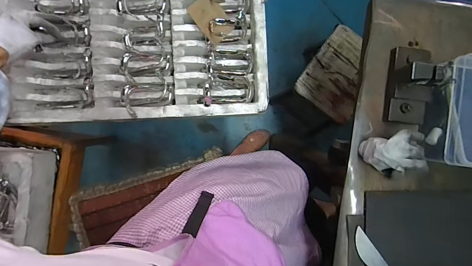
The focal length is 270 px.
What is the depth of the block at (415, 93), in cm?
44.8
